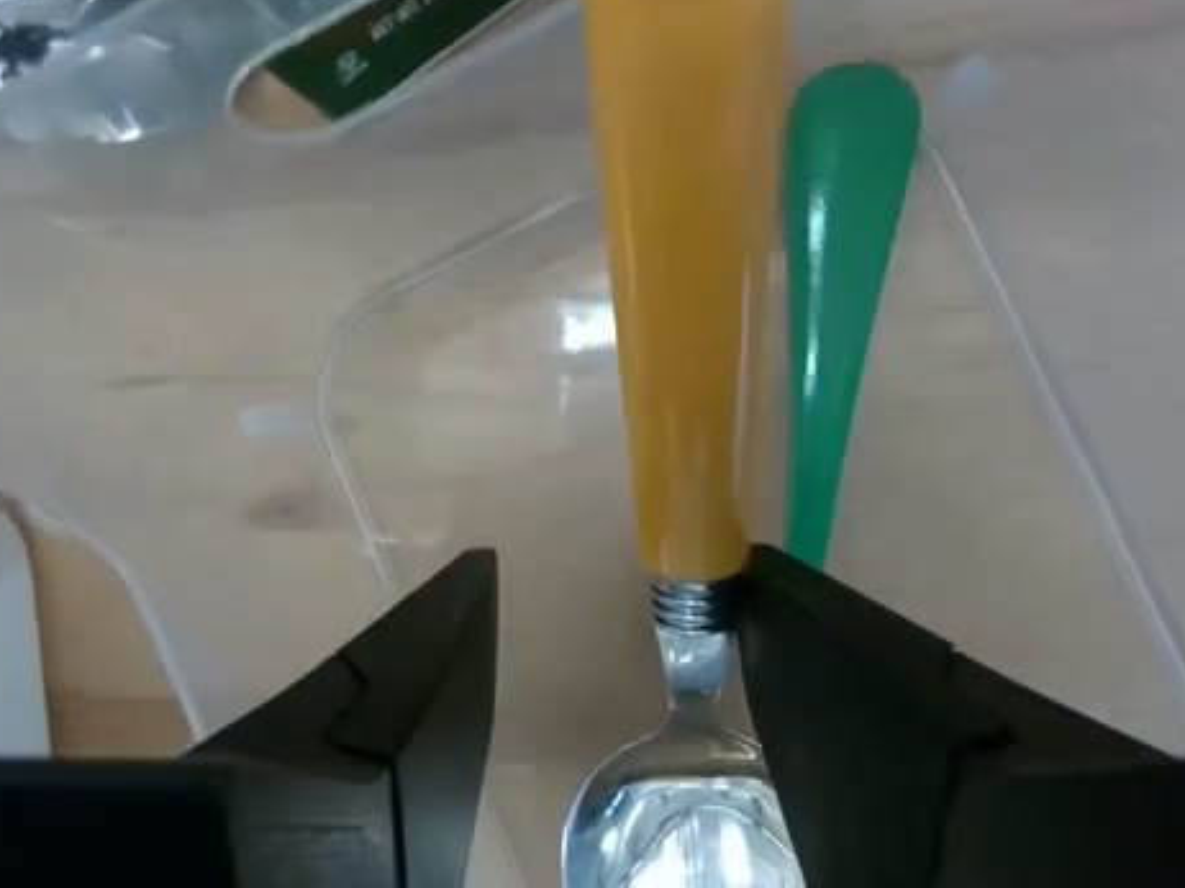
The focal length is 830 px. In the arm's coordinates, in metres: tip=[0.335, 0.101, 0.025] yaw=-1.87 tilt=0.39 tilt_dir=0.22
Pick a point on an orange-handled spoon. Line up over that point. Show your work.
Orange-handled spoon: pixel (683, 298)
Spot straight below the gripper: (645, 537)
Gap right in the image ≈ 0.009 m
Gap up in the image ≈ 0.035 m
Image right, in the arm's axes = (cos(yaw), sin(yaw)) = (cos(-1.87), sin(-1.87)) = (-0.295, -0.956)
Image up, in the arm's axes = (-sin(yaw), cos(yaw)) = (0.956, -0.295)
Move = gap right · image right + gap up · image up = 0.009 · (-0.295, -0.956) + 0.035 · (0.956, -0.295) = (0.031, -0.019) m
Goal = tip + move = (0.335, 0.101) + (0.031, -0.019) = (0.366, 0.082) m
Distance to move = √(0.031² + (-0.019)²) = 0.036 m
Lined up already (within 0.02 m)? 0.036 ≥ 0.02, so no
